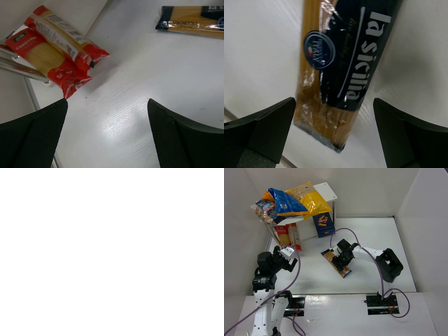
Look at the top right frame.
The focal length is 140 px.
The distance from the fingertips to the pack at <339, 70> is 4.6 centimetres.
